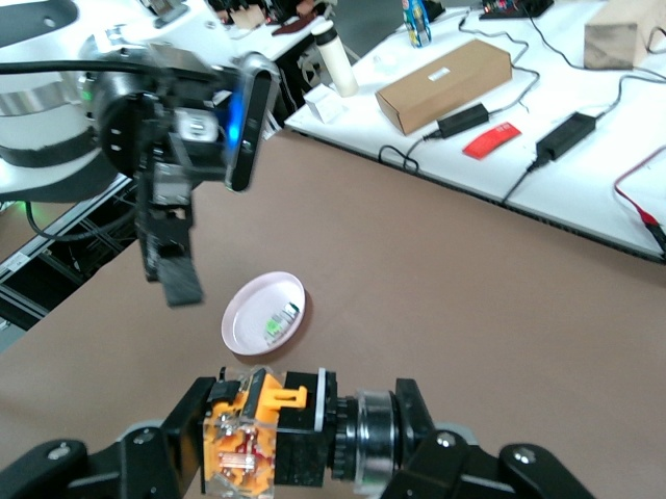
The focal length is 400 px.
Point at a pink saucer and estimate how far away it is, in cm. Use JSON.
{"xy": [250, 323], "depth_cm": 79.9}
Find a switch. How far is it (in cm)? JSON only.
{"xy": [269, 436], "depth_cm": 12.6}
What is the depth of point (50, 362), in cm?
102.0
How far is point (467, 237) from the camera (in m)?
0.723
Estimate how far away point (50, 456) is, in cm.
10.1
